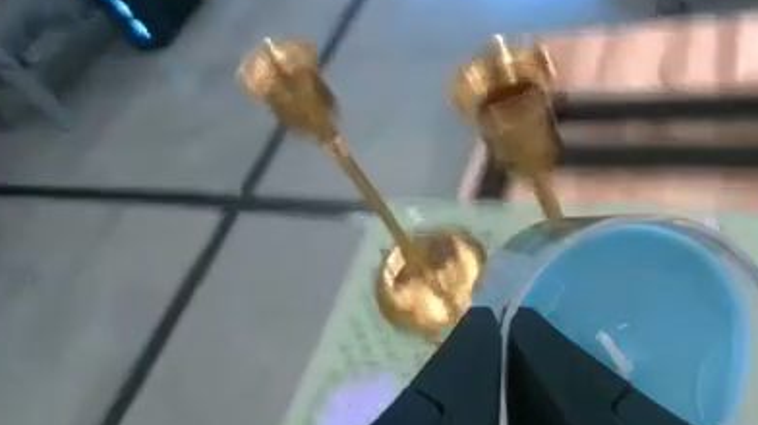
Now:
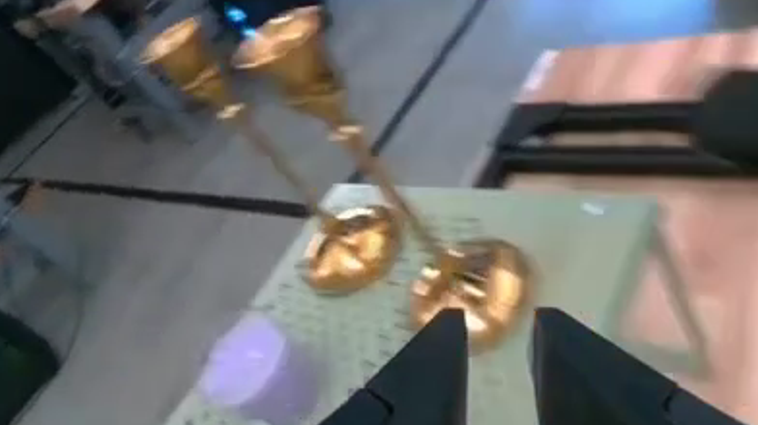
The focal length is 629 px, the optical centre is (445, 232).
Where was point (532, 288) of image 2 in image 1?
hidden
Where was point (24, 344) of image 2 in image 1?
out of view
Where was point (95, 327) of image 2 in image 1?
out of view
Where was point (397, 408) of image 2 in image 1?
on the gripper
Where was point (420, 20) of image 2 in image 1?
out of view
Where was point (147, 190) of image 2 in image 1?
[16, 186]
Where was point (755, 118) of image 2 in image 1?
moved
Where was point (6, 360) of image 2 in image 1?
out of view
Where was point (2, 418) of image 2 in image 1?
out of view
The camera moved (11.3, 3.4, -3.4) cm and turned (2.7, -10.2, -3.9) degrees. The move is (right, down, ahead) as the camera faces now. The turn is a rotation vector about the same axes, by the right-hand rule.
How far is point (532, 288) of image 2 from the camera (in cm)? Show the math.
Match in image 1: hidden, so can't triangulate
Estimated depth: about 30.4 cm
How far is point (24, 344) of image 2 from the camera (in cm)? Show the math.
Match in image 1: out of view, so can't triangulate
Estimated depth: about 251.3 cm
